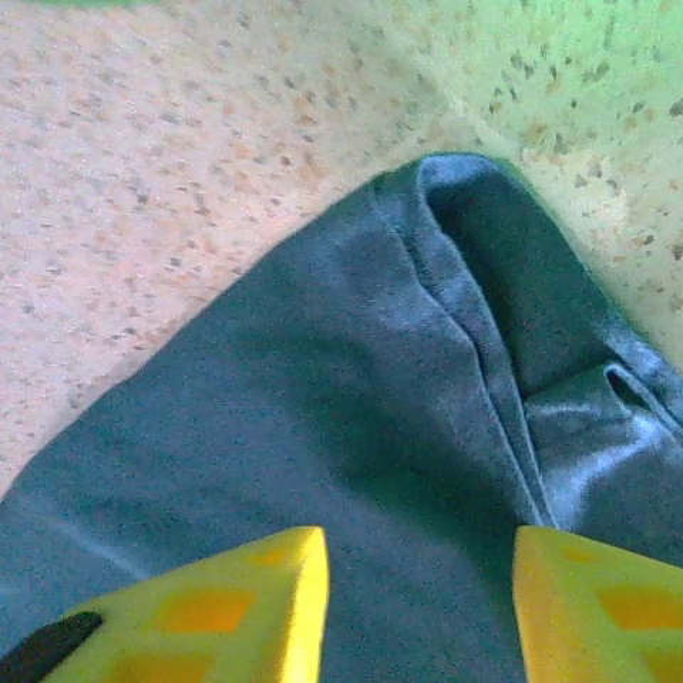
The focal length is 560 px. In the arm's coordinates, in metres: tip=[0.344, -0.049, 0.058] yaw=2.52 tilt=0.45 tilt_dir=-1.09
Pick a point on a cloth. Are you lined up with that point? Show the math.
Cloth: pixel (382, 399)
Spot straight below the gripper: (484, 459)
Offset right in the image ≈ -0.027 m
Offset up in the image ≈ 0.010 m
Image right, in the arm's axes = (cos(yaw), sin(yaw)) = (cos(2.52), sin(2.52)) = (-0.813, 0.582)
Image up, in the arm's axes = (-sin(yaw), cos(yaw)) = (-0.582, -0.813)
Move = offset right · image right + offset up · image up = -0.027 · (-0.813, 0.582) + 0.010 · (-0.582, -0.813) = (0.016, -0.024) m
Goal = tip + move = (0.344, -0.049) + (0.016, -0.024) = (0.360, -0.073) m
Length of the move = √(0.016² + (-0.024)²) = 0.029 m
Lined up (within 0.02 m)? 0.029 ≥ 0.02, so no
